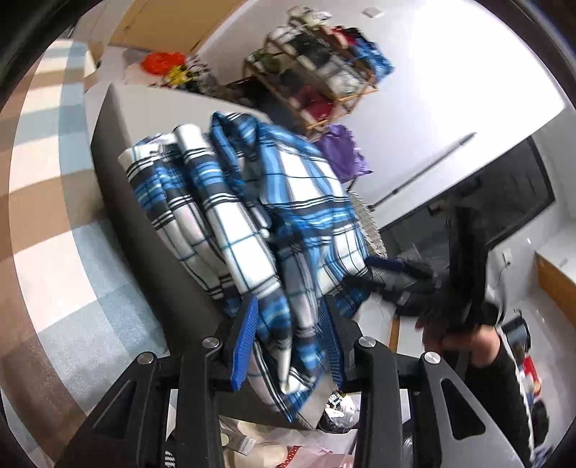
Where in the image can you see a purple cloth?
(342,151)

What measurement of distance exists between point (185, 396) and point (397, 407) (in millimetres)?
60

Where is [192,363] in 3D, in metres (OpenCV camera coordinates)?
(-0.032, 0.040, 0.061)

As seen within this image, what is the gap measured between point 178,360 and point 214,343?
0.02 m

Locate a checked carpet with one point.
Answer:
(46, 201)

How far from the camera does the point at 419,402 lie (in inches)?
1.91

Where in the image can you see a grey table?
[151,259]

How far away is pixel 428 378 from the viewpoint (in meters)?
0.05

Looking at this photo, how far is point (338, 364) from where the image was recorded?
7.2cm

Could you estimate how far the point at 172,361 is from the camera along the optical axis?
66 mm

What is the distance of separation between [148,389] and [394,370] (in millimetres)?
78

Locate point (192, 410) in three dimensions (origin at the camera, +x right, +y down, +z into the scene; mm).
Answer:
(-26, 45, 43)

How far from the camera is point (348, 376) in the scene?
0.06 meters

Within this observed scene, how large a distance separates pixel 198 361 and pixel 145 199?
4.15 inches

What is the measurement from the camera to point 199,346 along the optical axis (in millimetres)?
70

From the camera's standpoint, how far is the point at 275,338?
12.5 centimetres

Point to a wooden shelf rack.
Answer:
(317, 76)

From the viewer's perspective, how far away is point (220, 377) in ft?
0.20
